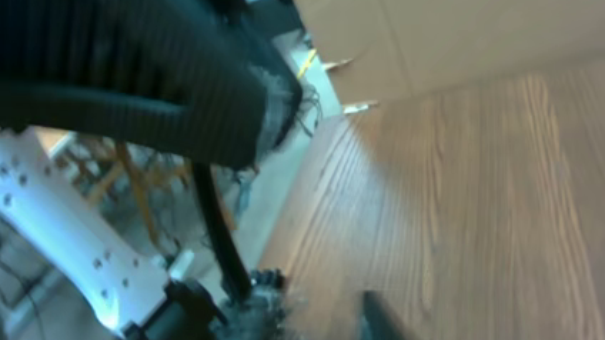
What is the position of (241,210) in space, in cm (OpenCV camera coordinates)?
(-30.9, 20.6, 243.0)

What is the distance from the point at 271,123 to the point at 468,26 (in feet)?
2.54

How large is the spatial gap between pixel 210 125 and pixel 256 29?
2.0 cm

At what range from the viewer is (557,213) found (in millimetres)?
529

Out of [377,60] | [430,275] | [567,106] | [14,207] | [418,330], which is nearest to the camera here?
[14,207]

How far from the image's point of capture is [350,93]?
90.7 centimetres

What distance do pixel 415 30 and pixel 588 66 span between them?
0.29m

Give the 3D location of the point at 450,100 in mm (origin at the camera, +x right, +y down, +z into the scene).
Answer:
(264, -124, 807)

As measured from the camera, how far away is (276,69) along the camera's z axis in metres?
0.08

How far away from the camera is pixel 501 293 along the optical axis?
1.586ft

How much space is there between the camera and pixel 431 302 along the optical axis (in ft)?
1.68

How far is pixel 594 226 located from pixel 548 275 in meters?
0.08

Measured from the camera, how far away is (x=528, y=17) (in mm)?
723

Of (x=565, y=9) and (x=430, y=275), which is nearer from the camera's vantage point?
(x=430, y=275)

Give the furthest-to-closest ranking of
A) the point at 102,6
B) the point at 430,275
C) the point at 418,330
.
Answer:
1. the point at 430,275
2. the point at 418,330
3. the point at 102,6

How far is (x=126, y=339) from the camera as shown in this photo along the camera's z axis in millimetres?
421

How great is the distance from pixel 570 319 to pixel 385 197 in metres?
0.30

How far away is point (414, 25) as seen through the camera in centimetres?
78.3

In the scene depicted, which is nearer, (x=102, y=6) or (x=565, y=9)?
(x=102, y=6)

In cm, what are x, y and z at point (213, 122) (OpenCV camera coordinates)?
(-1.5, -0.8, 8.0)

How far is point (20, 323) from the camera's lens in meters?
2.50

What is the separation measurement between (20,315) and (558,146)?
279.9 centimetres

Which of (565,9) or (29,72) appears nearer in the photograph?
(29,72)
